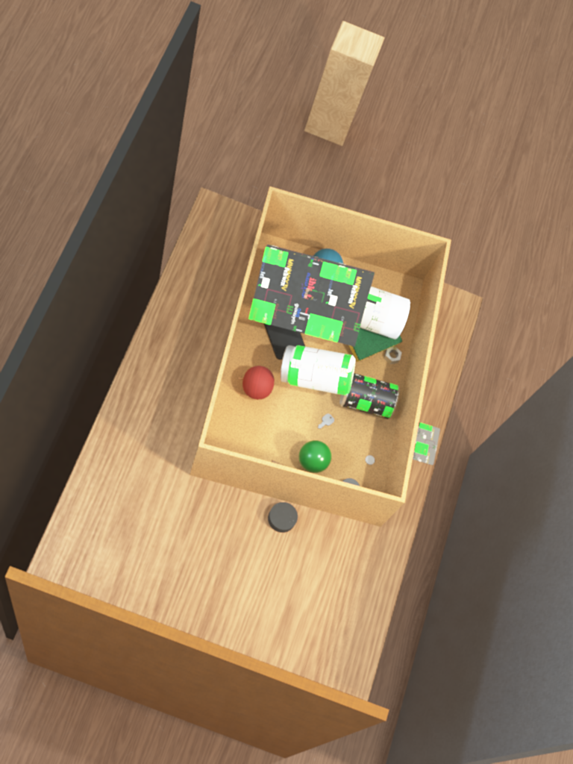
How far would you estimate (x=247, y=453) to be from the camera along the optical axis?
212.6cm

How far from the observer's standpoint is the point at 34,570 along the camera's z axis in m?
1.960

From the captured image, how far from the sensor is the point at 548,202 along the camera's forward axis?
357.4 cm

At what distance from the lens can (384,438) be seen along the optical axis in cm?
219.6

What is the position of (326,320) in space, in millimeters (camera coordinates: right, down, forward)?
(81, -124, 2115)

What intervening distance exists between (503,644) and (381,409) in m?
0.558

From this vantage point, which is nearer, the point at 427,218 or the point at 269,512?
the point at 269,512

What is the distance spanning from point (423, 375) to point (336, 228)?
40.1 centimetres

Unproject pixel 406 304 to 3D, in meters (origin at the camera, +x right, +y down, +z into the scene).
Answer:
(0.248, -0.162, 2.174)

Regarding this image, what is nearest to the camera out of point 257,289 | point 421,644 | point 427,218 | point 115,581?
point 115,581

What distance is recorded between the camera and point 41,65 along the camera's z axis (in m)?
3.413

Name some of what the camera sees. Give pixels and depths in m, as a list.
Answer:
- jar [318,369]: 2.081 m
- can [371,396]: 2.150 m

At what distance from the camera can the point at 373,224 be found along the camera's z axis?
2.221 metres

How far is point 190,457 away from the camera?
6.902ft

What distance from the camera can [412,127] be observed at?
359.3 centimetres

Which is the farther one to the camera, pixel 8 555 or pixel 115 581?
pixel 8 555

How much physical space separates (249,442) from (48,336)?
58.4 centimetres

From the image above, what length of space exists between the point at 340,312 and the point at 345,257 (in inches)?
11.18
